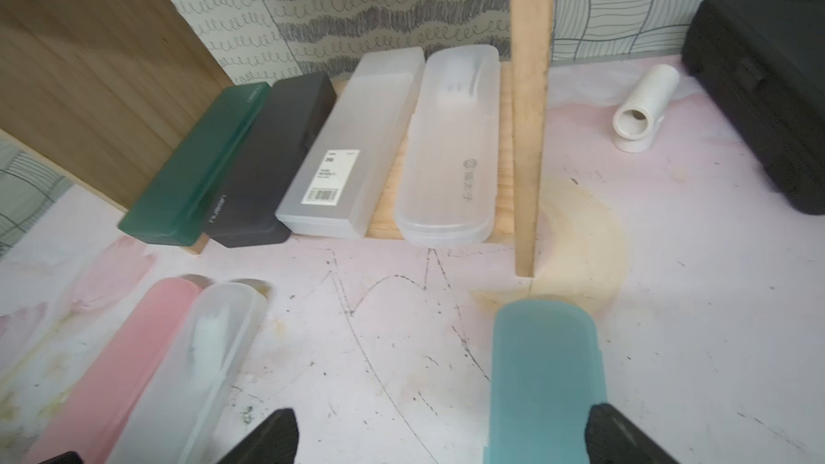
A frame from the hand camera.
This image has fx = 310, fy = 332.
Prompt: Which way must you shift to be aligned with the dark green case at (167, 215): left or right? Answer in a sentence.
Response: To reach the dark green case at (167, 215), the hand has to go left.

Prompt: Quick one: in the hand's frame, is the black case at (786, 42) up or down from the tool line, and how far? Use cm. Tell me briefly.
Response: Go 11.4 cm up.

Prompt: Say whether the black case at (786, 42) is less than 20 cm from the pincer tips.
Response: no

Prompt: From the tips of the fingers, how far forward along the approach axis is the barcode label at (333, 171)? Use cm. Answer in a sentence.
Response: Ignoring sideways offset, the barcode label at (333, 171) is ahead of the fingertips along the gripper's pointing direction by 19.0 cm.

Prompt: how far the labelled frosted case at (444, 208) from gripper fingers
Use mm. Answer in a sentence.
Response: Right now, the labelled frosted case at (444, 208) is 146 mm from the gripper tips.

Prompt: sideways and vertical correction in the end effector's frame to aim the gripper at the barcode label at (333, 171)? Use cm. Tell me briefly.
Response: Shift 8.8 cm to the left and 2.5 cm up.

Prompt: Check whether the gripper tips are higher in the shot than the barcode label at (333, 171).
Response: No.

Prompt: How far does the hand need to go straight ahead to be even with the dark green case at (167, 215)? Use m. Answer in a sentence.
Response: Projected onto the approach axis, the distance from the fingertips to the dark green case at (167, 215) comes to 0.195 m.

